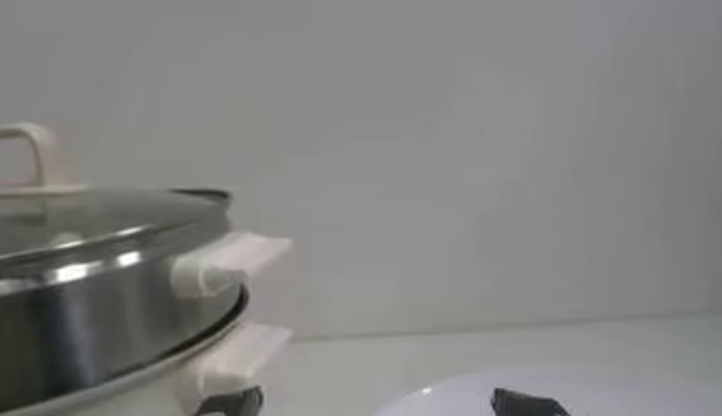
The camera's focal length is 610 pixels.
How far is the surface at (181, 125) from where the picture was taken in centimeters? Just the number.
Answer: 71.9
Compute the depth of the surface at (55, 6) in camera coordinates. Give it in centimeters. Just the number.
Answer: 70.4
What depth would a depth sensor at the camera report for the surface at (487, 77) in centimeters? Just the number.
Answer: 67.8
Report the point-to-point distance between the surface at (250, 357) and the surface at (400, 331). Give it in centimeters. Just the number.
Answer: 39.9
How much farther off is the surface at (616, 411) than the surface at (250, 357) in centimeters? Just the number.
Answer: 15.1
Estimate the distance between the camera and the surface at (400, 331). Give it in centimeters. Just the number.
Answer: 72.7
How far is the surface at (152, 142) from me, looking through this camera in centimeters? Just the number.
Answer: 72.5
